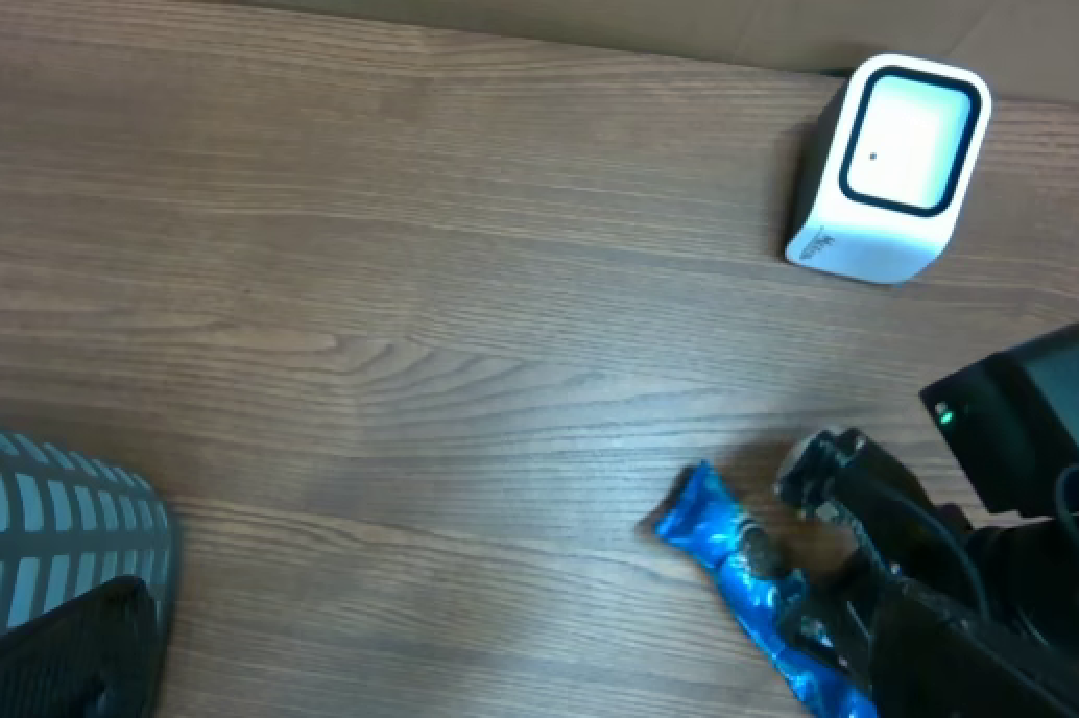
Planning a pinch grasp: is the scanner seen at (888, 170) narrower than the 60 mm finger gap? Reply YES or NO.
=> NO.
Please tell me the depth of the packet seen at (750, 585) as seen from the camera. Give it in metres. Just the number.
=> 0.420
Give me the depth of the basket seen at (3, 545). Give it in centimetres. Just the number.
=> 25.1
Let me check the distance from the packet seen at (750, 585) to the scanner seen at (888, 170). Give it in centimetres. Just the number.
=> 27.5
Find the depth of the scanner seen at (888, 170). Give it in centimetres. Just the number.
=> 42.4
